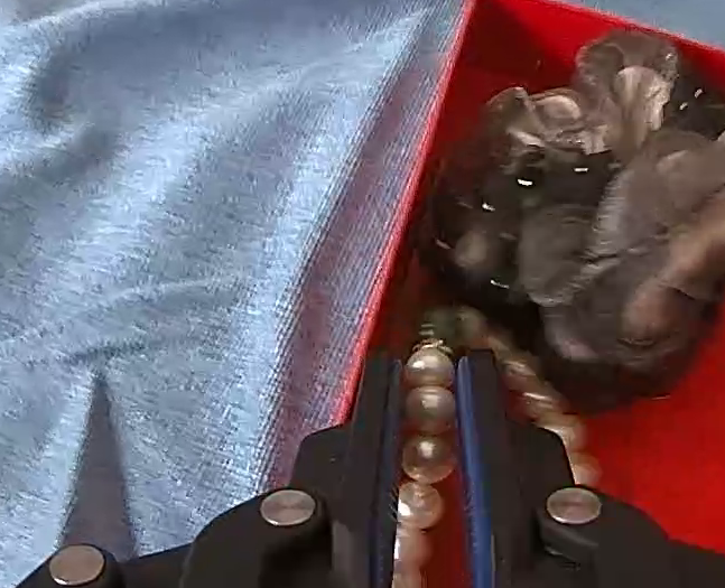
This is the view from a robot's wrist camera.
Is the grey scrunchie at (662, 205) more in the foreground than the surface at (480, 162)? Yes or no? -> Yes.
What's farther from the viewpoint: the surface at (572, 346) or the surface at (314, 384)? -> The surface at (314, 384).
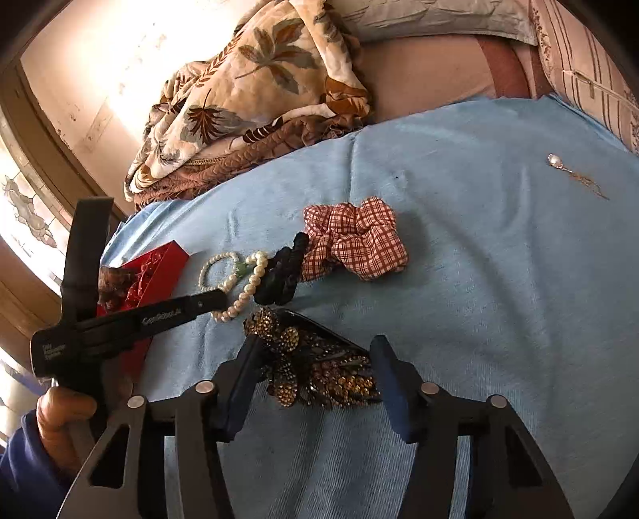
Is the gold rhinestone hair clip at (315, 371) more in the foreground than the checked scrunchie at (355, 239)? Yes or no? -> Yes.
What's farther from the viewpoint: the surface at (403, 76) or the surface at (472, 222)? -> The surface at (403, 76).
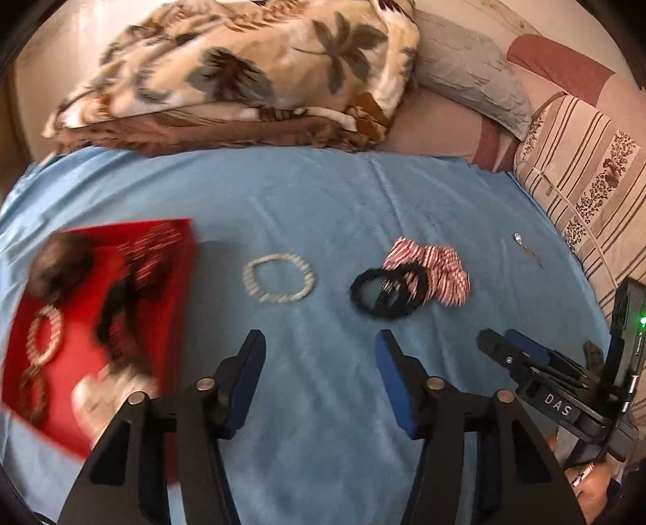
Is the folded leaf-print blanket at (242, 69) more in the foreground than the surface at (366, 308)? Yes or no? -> No.
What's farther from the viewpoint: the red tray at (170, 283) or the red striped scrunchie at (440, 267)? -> The red striped scrunchie.
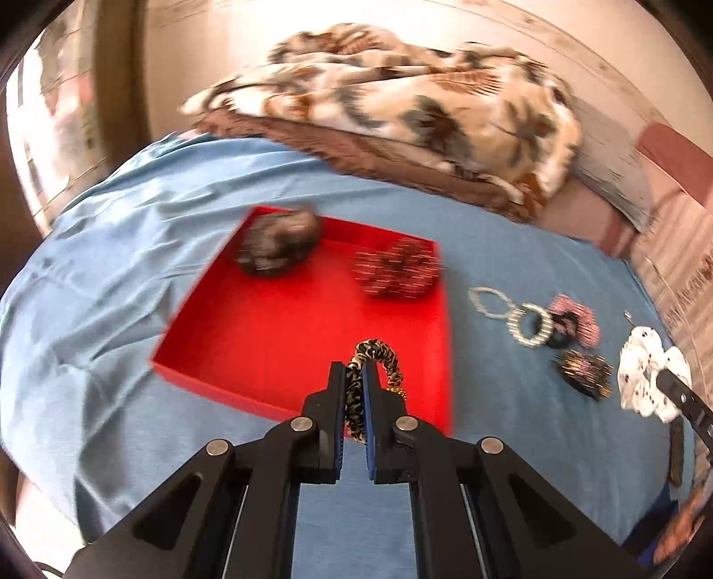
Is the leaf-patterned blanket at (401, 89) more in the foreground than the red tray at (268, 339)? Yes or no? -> No.
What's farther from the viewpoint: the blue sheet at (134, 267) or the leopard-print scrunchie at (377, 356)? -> The blue sheet.
